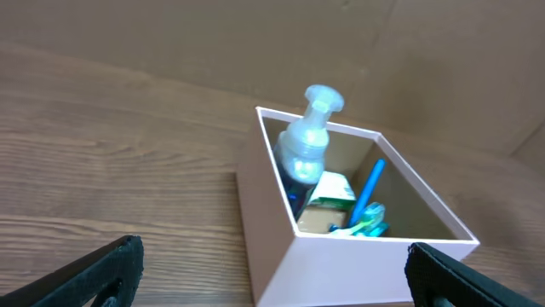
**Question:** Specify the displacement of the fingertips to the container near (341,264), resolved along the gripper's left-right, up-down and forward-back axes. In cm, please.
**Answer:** right 5.5 / down 10.2 / forward 8.7

